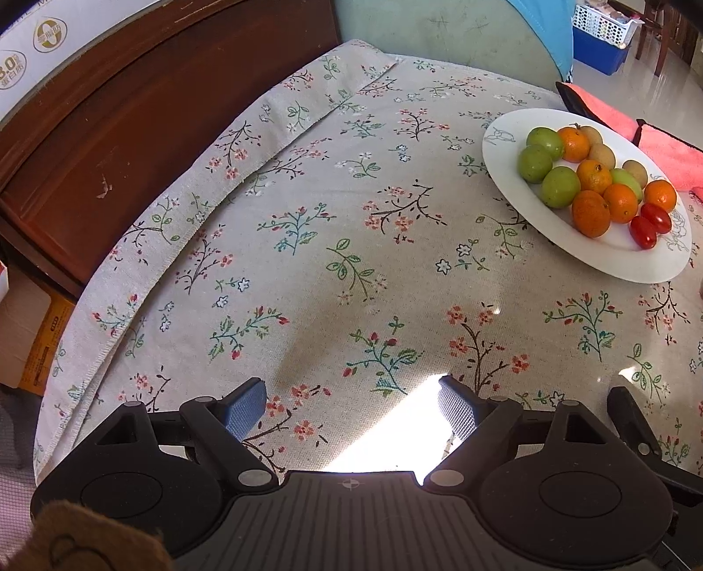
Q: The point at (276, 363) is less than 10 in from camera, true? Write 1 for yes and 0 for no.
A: 1
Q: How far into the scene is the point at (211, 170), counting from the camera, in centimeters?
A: 22.5 cm
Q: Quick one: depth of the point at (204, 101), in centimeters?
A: 22.3 cm
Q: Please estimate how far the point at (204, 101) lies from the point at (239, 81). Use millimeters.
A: 47 mm
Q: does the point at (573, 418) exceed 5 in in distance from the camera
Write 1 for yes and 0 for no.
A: 0
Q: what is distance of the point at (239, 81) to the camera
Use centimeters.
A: 24.6 cm
